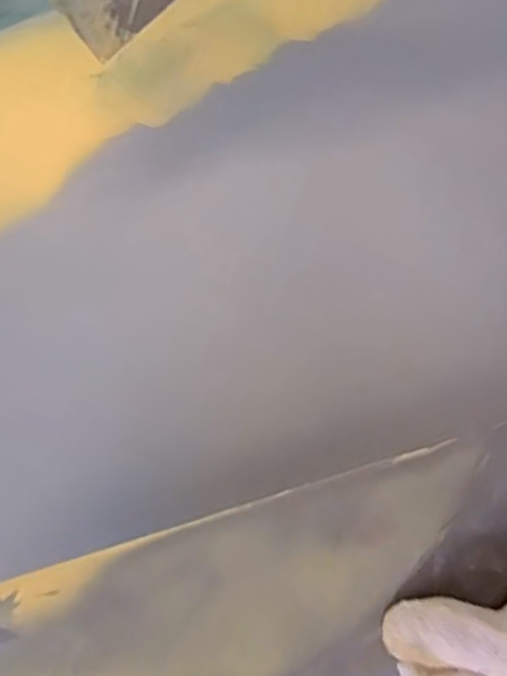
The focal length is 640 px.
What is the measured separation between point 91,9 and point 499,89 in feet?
0.844

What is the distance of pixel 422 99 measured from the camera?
396 millimetres

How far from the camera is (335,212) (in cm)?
40.4

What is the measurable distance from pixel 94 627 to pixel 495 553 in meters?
0.179

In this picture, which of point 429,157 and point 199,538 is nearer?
point 199,538

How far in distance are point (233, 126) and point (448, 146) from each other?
141 millimetres

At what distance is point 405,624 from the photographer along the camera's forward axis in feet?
0.914

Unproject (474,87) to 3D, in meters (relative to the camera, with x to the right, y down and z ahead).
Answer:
(0.146, -0.165, 0.396)

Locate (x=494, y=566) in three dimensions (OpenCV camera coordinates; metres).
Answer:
(0.114, 0.106, 0.299)

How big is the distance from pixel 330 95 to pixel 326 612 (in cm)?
29.6

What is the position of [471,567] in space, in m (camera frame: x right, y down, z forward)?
(0.102, 0.105, 0.296)

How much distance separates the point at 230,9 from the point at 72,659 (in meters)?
0.363

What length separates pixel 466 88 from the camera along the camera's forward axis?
0.395m

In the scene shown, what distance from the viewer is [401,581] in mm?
291

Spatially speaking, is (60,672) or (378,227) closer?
(60,672)

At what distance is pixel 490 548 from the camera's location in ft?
0.970

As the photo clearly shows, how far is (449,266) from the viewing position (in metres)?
0.400

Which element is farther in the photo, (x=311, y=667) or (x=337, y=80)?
(x=337, y=80)

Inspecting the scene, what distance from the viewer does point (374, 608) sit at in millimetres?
292

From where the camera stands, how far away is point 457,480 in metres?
0.282
